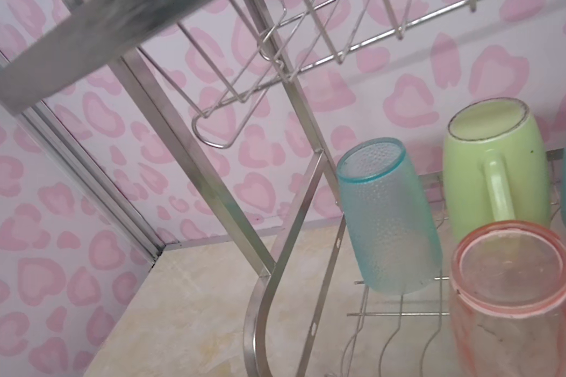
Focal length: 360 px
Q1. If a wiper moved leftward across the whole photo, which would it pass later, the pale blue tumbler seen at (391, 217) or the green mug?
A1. the pale blue tumbler

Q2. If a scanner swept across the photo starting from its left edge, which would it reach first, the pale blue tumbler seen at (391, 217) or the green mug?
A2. the pale blue tumbler

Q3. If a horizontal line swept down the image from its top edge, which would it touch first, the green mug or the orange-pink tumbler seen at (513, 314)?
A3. the green mug

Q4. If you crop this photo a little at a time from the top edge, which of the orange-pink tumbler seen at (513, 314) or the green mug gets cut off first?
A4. the green mug

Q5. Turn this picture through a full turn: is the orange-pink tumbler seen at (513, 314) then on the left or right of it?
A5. right

